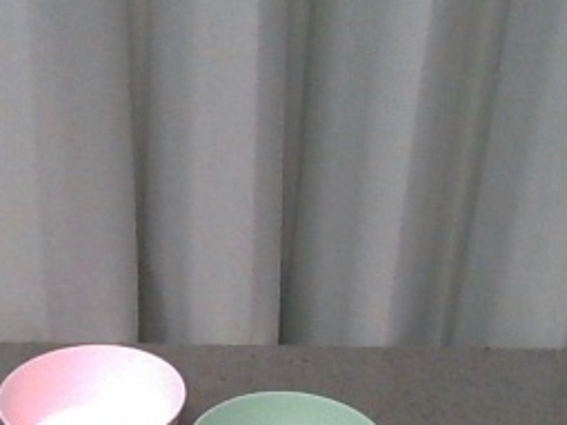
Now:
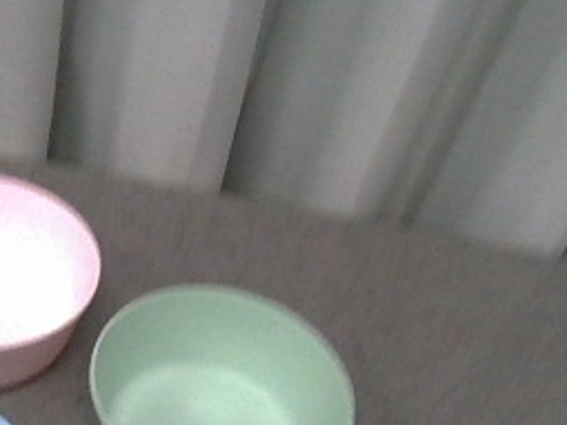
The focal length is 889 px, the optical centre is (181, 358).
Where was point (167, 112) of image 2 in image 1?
[225, 287]
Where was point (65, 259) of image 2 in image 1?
[160, 388]
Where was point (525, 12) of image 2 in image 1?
[486, 165]
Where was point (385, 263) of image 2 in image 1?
[421, 373]
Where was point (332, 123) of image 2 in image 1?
[355, 274]
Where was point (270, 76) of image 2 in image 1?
[300, 249]
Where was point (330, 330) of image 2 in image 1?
[379, 423]
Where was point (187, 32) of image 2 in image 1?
[228, 224]
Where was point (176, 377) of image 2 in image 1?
out of view
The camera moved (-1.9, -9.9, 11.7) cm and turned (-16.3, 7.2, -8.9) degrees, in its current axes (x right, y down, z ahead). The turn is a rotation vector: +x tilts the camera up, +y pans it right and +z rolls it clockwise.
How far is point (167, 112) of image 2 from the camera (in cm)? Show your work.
Match in image 1: (225, 287)
Lens distortion: small
With the camera's turn undone = (225, 287) rotated by (16.3, -7.2, 8.9) degrees = (144, 19)
Parallax in y = 19 - 112 = -93 px
Pixels from centre = 19 - 358 = -339 px
Depth = (focal length × move down - pixels from centre × move ahead) / parallax = (889 × (-9.9) - (-339) × 11.7) / (-93) = (-8801.1 - (-3966.3)) / (-93) = -4834.8 / (-93) = 52.0 cm
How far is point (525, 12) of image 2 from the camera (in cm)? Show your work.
Match in image 1: (486, 165)
Lens distortion: small
With the camera's turn undone = (486, 165) rotated by (16.3, -7.2, 8.9) degrees = (437, -64)
Parallax in x = 437 - 525 = -88 px
Pixels from centre = 437 - 181 = 256 px
Depth = (focal length × move right - pixels from centre × move ahead) / parallax = (889 × (-1.9) - 256 × 11.7) / (-88) = (-1689.1 - 2995.2) / (-88) = -4684.3 / (-88) = 53.2 cm
